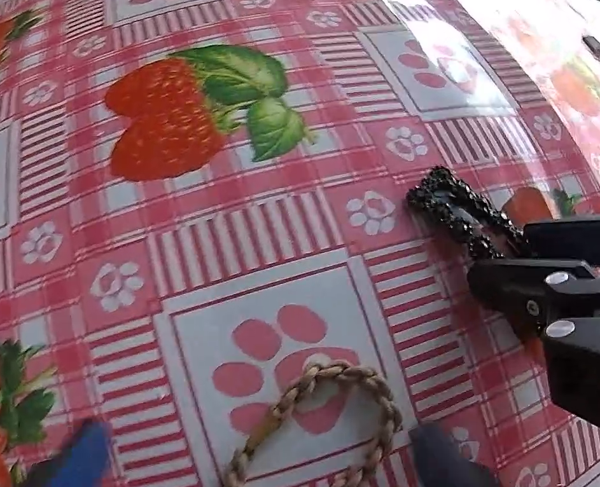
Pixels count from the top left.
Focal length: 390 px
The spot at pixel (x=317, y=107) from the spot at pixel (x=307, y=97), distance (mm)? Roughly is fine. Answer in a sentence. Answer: The distance is about 7 mm.
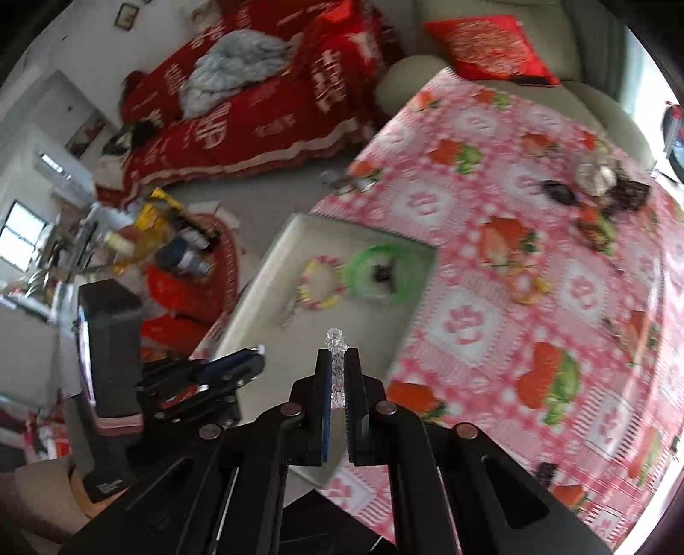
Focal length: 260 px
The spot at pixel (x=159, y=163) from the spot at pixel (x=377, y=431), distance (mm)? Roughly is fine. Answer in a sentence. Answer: The distance is about 1964 mm.
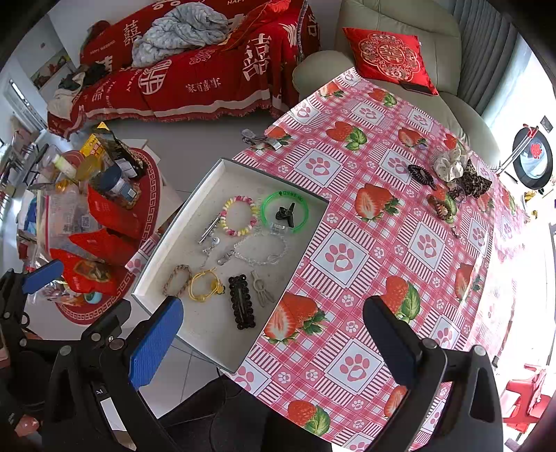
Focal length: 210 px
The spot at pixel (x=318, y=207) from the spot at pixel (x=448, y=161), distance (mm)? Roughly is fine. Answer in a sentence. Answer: The distance is about 353 mm.
